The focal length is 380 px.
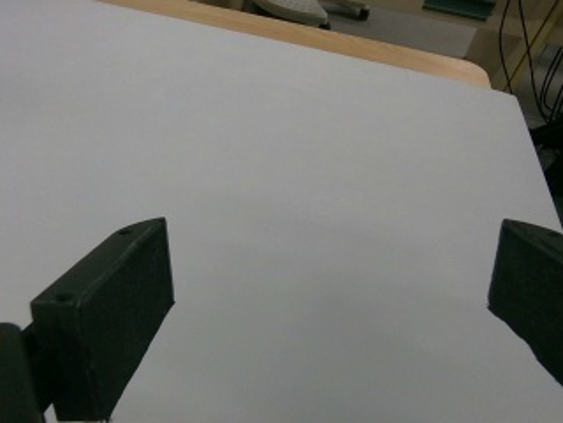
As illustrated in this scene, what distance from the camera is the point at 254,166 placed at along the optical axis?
23.6 cm

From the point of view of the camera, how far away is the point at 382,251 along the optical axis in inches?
7.89

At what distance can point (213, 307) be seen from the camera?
0.172m

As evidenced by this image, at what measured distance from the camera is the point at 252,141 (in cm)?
25.1

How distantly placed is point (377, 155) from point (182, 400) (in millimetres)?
184

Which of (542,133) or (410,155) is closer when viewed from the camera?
(410,155)

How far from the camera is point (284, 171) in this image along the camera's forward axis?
0.235 metres

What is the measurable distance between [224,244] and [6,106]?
0.183m

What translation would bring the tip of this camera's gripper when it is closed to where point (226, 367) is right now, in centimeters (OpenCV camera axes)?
(-3.6, 5.6, 4.3)

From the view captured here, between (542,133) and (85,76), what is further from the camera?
(542,133)

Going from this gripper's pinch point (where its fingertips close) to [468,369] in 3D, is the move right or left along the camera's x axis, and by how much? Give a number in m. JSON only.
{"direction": "right", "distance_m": 0.068}

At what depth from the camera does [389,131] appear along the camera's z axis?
0.273 meters

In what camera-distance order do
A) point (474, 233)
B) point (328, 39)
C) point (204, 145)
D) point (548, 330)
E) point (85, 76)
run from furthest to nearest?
1. point (328, 39)
2. point (85, 76)
3. point (204, 145)
4. point (474, 233)
5. point (548, 330)

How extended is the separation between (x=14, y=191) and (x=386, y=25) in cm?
189.2

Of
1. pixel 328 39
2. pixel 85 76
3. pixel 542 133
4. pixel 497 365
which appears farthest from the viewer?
pixel 542 133

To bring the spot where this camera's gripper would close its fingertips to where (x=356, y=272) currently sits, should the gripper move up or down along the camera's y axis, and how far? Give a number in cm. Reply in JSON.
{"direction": "down", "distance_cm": 2.4}

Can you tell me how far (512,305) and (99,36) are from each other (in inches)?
14.28

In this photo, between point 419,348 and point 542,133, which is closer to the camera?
point 419,348

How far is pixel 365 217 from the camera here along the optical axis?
0.215m

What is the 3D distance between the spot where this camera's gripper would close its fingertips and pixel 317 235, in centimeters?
9.2

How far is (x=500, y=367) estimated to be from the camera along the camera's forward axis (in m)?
0.163

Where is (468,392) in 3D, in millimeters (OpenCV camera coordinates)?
(78, 75, 155)

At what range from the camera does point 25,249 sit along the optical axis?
0.604 feet

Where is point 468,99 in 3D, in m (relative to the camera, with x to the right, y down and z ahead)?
(0.157, -0.094, 0.314)

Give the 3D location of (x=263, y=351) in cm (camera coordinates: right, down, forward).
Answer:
(-0.8, 5.8, 16.0)

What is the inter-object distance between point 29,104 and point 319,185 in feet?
0.654

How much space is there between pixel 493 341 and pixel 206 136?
0.198m
